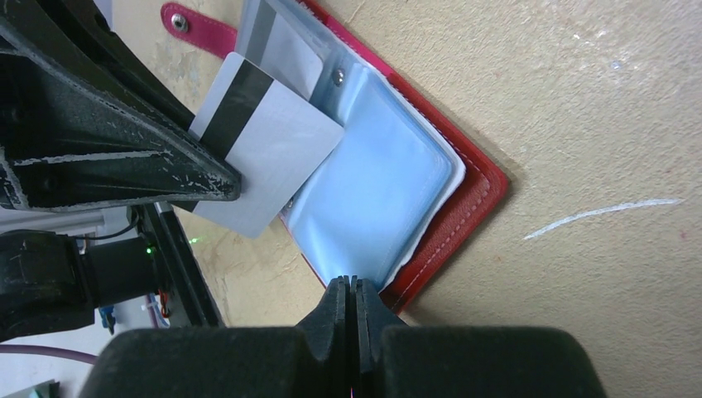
Along the viewing direction, how far away is the spot at (x=468, y=76)? Measure in centimetres. Roughly 10.9 cm.
Tell me which of the spot at (x=309, y=137) and the spot at (x=343, y=339) is more distant from the lens. The spot at (x=309, y=137).
Tell me the distance from the camera to the spot at (x=357, y=66). Measure in centimetres. Roughly 13.5 cm.
What depth does the camera see the spot at (x=29, y=143) at? Measure in centimetres. Roughly 13.1 cm.
distance camera the spot at (x=277, y=131)
Measure in centimetres. Roughly 15.2 cm.
